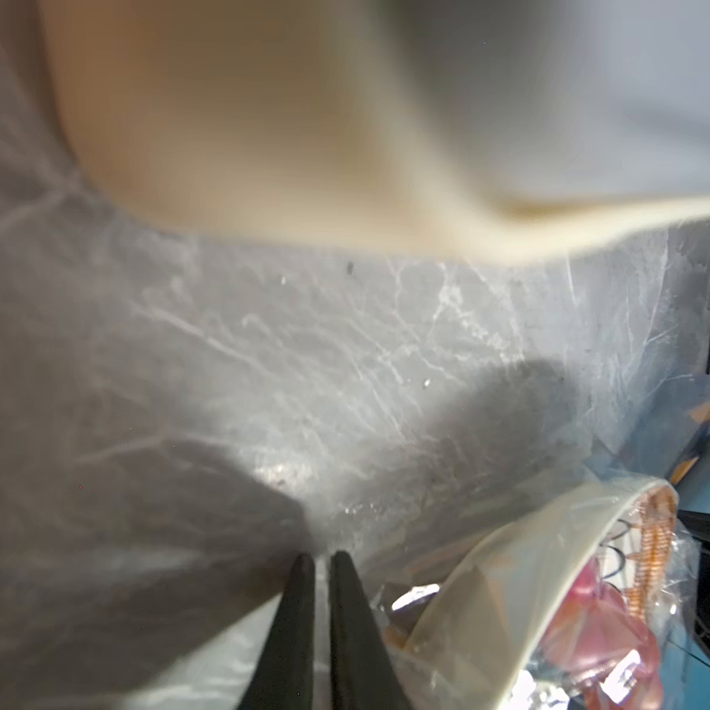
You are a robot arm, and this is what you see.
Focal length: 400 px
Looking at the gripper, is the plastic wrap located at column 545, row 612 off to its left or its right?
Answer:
right
